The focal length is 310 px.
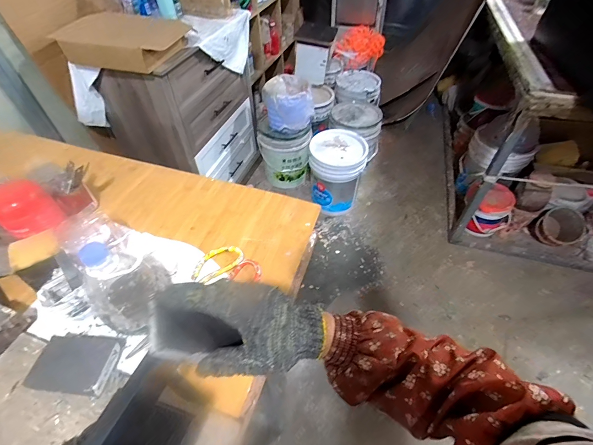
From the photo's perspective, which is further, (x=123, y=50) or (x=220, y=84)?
(x=220, y=84)

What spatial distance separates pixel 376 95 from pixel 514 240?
129.6 centimetres

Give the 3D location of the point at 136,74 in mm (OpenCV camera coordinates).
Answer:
(-591, -547, 1143)

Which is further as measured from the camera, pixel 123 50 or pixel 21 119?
pixel 21 119

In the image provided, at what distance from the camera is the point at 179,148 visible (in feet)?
4.562

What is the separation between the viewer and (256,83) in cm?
230.2

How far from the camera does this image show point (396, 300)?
4.966 ft

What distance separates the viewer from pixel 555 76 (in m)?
1.221

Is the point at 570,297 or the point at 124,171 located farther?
the point at 570,297

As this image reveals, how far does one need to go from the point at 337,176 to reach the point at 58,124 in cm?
126.6

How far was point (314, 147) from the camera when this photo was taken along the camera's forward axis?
163.4 cm

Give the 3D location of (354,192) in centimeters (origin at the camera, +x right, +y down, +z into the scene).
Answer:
(34.0, -17.5, 180.1)

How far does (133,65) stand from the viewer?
1.080 meters

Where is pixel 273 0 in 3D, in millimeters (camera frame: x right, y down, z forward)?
(-173, -1703, 2369)

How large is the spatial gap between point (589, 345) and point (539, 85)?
1.146m

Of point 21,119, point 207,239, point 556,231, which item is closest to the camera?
point 207,239

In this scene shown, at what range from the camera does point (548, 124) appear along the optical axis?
5.993 ft

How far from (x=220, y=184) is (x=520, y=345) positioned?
1487 mm

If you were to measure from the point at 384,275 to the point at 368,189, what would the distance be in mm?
626

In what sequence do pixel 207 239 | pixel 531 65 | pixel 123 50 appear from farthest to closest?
1. pixel 531 65
2. pixel 123 50
3. pixel 207 239

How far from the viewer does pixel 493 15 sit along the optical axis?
2.200 metres

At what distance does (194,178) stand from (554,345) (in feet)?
5.470

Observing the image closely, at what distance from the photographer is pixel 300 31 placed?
219.3cm
